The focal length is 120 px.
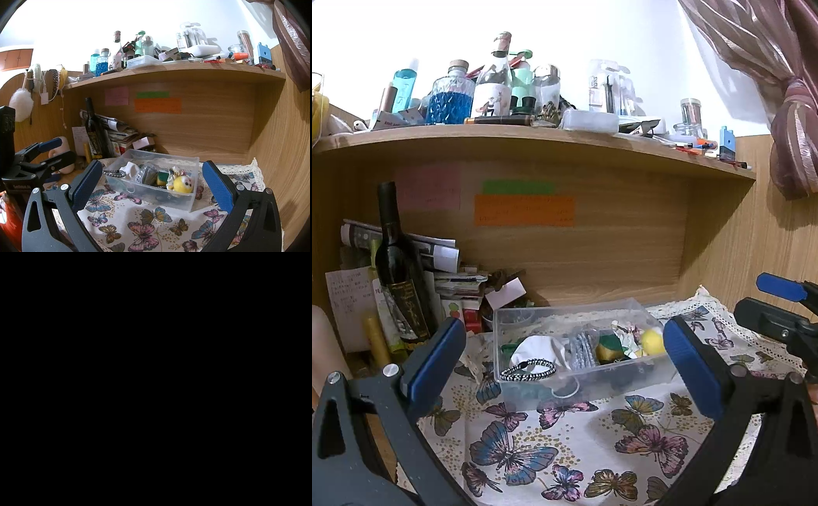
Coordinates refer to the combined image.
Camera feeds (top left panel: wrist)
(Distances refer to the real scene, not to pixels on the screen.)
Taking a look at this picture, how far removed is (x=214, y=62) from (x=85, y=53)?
77.7 cm

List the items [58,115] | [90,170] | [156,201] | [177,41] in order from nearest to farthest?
[90,170]
[156,201]
[177,41]
[58,115]

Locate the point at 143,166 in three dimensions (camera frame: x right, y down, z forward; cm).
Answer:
(-2.3, 10.3, 31.9)

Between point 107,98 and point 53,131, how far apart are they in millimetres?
321

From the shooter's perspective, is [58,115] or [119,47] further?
[58,115]

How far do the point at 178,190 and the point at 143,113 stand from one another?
36.7 cm

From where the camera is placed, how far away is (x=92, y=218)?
0.695 ft

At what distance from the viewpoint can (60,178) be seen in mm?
356

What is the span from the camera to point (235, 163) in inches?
16.76

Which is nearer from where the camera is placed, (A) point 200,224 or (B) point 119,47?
(A) point 200,224

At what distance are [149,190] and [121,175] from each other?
8.8cm

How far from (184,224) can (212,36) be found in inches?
25.46

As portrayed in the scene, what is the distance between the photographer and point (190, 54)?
0.240m

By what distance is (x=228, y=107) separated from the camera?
389 mm

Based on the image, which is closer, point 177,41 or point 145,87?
point 177,41

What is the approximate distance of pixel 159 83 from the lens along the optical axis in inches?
18.22

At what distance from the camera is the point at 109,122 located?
45.2 centimetres

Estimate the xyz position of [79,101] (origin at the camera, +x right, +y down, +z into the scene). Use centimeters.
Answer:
(-35.9, -13.7, 50.3)

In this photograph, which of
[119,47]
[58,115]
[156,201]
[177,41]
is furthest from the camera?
[58,115]

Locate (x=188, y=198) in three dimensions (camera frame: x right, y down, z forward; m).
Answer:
(0.082, 0.154, 0.224)

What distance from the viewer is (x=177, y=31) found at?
0.340m

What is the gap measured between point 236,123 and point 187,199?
353 mm

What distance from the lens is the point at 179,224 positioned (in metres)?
0.207
